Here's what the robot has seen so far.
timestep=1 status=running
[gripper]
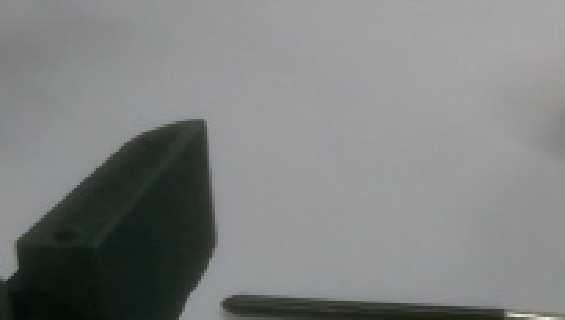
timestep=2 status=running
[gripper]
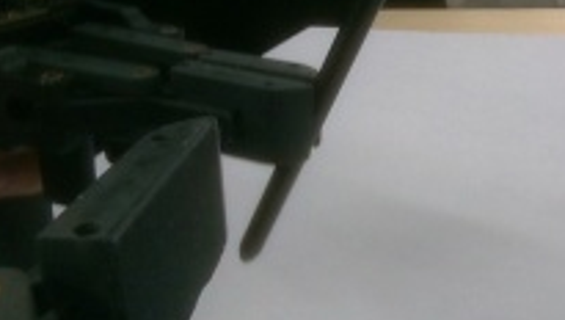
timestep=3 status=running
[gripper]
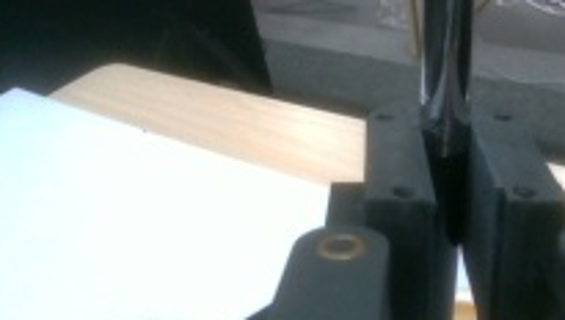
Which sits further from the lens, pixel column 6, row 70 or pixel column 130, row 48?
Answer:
Pixel column 130, row 48
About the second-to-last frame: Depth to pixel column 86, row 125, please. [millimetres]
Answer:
168 mm
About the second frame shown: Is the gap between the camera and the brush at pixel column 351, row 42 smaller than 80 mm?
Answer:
No
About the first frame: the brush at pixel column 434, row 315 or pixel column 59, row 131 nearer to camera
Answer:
The brush at pixel column 434, row 315
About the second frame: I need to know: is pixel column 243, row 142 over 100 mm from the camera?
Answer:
Yes
